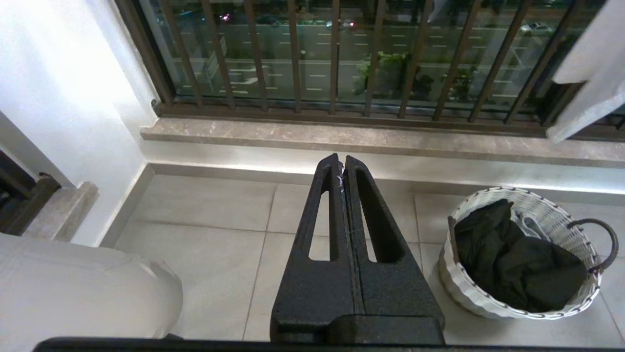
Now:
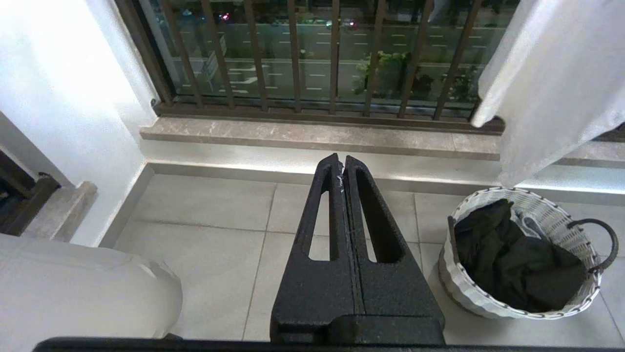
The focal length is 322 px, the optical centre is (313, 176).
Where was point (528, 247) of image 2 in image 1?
[528, 247]
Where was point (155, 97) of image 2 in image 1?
[155, 97]
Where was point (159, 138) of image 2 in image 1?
[159, 139]
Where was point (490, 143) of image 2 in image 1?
[490, 144]
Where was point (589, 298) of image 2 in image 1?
[589, 298]
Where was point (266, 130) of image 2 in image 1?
[266, 131]
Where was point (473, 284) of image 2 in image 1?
[474, 284]
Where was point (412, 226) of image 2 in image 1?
[412, 226]
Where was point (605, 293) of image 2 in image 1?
[605, 293]
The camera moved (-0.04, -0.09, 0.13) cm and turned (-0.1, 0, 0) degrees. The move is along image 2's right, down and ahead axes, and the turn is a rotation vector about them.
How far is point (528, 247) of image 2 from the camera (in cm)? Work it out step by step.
In image 1: (528, 247)
Lens distortion: small
Without the rotation = (528, 247) rotated by (0.1, 0, 0) degrees = (528, 246)
Shift in y = 246 - 247 = -1 px, too small to triangulate
Estimated depth ≈ 87.3 cm
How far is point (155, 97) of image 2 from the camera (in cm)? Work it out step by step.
In image 1: (155, 97)
Lens distortion: small
Without the rotation = (155, 97) rotated by (0.1, 0, 0) degrees = (155, 96)
Shift in y = 96 - 97 = -1 px, too small to triangulate
Estimated depth ≈ 123.0 cm
